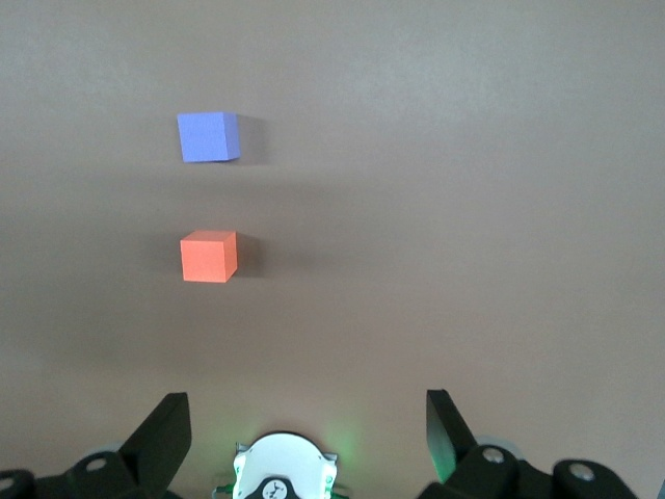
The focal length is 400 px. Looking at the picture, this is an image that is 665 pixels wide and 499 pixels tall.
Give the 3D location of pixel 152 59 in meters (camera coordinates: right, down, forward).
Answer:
(-0.253, -0.264, 0.550)

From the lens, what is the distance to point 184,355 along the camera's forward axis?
0.691 meters

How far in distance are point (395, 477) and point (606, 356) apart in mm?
426

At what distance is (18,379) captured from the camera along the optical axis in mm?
727

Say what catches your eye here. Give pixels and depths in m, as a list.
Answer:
- orange block (207, 256): 0.568 m
- purple block (207, 138): 0.517 m

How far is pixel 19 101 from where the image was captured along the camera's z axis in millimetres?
577

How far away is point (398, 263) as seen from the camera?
62.0 cm

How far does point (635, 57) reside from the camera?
51.7 cm

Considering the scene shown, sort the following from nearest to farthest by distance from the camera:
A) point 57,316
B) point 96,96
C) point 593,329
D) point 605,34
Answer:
1. point 605,34
2. point 96,96
3. point 593,329
4. point 57,316

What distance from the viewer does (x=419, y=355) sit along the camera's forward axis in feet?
2.184

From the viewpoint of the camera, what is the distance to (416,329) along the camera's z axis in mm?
651

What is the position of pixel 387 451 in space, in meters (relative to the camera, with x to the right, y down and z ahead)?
(0.095, 0.366, 0.729)

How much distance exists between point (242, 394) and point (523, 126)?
0.620m

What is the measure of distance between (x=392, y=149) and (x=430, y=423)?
1.566 feet

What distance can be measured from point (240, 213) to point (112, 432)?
1.667ft

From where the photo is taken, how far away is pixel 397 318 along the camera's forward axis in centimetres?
64.8

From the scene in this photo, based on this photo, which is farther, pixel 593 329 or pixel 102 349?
pixel 102 349

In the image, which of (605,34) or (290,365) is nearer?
(605,34)
